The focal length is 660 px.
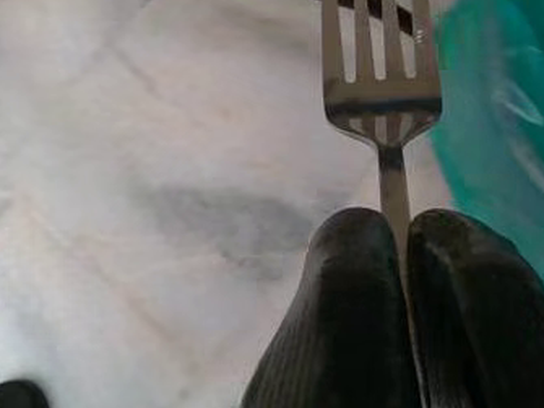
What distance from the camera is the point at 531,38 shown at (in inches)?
15.21

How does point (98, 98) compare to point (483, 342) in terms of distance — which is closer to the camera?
point (483, 342)

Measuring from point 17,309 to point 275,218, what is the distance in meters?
0.28

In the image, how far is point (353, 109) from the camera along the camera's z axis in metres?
0.13

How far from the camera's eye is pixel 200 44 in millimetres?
725

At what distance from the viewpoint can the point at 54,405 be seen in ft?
2.15

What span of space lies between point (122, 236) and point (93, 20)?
25.6 cm

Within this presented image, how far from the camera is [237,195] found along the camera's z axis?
2.236 feet

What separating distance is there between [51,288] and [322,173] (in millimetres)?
304

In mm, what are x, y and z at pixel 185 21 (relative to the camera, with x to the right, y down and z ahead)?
(-97, -205, 733)

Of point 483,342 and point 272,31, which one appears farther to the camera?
point 272,31

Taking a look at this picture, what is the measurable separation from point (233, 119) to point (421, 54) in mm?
590

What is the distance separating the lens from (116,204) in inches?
27.34

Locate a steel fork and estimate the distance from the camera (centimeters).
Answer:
(384, 109), 12.3 centimeters

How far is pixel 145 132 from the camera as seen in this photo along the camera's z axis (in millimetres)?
709

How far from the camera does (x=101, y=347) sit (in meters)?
0.66

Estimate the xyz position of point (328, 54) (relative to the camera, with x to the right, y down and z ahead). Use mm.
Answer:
(12, -32, 138)

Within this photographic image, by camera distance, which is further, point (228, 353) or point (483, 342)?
point (228, 353)
